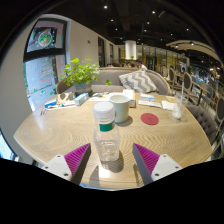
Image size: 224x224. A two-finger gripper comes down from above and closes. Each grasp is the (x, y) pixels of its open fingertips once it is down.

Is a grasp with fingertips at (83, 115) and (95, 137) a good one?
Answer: No

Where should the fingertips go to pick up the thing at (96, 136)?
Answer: [[82, 124], [125, 116]]

